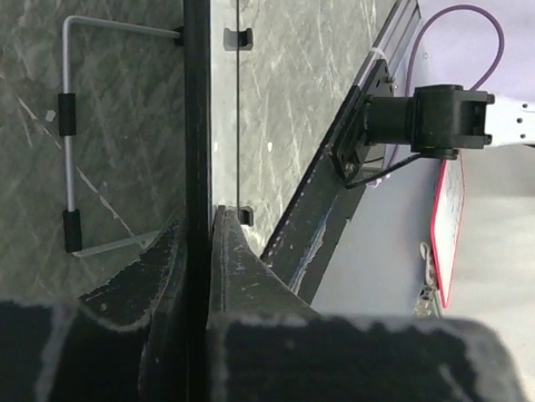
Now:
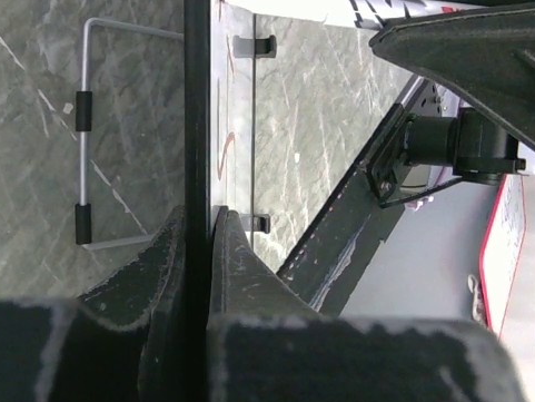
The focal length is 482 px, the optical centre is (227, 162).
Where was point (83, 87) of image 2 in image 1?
[66, 90]
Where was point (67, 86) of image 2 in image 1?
[47, 92]
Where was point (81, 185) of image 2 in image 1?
[68, 192]
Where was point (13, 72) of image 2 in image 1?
out of view
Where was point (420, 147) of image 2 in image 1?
[379, 127]
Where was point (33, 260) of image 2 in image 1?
[27, 277]
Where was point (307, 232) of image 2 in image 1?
[282, 218]
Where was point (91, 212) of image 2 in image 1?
[80, 221]
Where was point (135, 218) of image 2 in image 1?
[123, 223]
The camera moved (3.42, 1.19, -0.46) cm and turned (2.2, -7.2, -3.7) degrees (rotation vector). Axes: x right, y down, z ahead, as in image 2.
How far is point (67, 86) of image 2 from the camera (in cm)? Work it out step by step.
Match in image 1: (47, 92)
Lens distortion: small
Without the rotation = (47, 92) rotated by (-2.2, 7.2, 3.7) degrees = (118, 104)
Parallax in x = 118 - 67 = 51 px
Pixels from centre = 118 - 227 = -109 px
Depth = (focal length * move right - pixels from centre * move ahead) / parallax = (482 * 3.42 - (-109) * (-0.46)) / 51 = (1648.44 - 50.14) / 51 = 1598.3 / 51 = 31.3 cm
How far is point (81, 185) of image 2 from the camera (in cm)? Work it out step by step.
Match in image 1: (68, 192)
Lens distortion: small
Without the rotation = (68, 192) rotated by (-2.2, 7.2, 3.7) degrees = (130, 201)
Parallax in x = 130 - 81 = 49 px
Pixels from centre = 130 - 227 = -97 px
Depth = (focal length * move right - pixels from centre * move ahead) / parallax = (482 * 3.42 - (-97) * (-0.46)) / 49 = (1648.44 - 44.62) / 49 = 1603.82 / 49 = 32.7 cm
